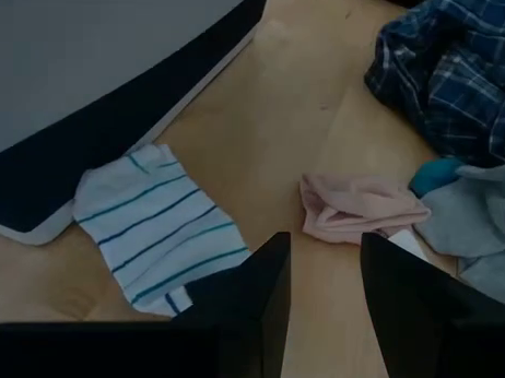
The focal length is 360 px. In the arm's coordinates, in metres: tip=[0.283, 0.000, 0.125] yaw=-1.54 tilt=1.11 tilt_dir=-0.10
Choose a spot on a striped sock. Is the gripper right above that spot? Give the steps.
Striped sock: pixel (156, 229)
Going straight down, the gripper lands at: (260, 369)
Error right in the picture: about -0.077 m
Error up in the picture: about 0.080 m
Picture right, in the arm's axes = (cos(yaw), sin(yaw)) = (cos(-1.54), sin(-1.54)) = (0.031, -1.000)
Picture up, in the arm's axes = (-sin(yaw), cos(yaw)) = (1.000, 0.031)
Move = error right * picture right + error up * picture up = -0.077 * (0.031, -1.000) + 0.080 * (1.000, 0.031) = (0.078, 0.079) m
New position = tip + move = (0.283, 0.000) + (0.078, 0.079) = (0.361, 0.079) m
Length of the move = sqrt(0.078^2 + 0.079^2) = 0.111 m
Lined up (within 0.02 m)? 0.111 >= 0.02, so no
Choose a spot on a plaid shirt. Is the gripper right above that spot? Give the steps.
Plaid shirt: pixel (501, 66)
Going straight down, the gripper lands at: (260, 369)
Error right in the picture: about 0.201 m
Error up in the picture: about 0.257 m
Picture right, in the arm's axes = (cos(yaw), sin(yaw)) = (cos(-1.54), sin(-1.54)) = (0.031, -1.000)
Picture up, in the arm's axes = (-sin(yaw), cos(yaw)) = (1.000, 0.031)
Move = error right * picture right + error up * picture up = 0.201 * (0.031, -1.000) + 0.257 * (1.000, 0.031) = (0.263, -0.193) m
New position = tip + move = (0.283, 0.000) + (0.263, -0.193) = (0.546, -0.193) m
Length of the move = sqrt(0.263^2 + (-0.193)^2) = 0.326 m
Lined up (within 0.02 m)? 0.326 >= 0.02, so no
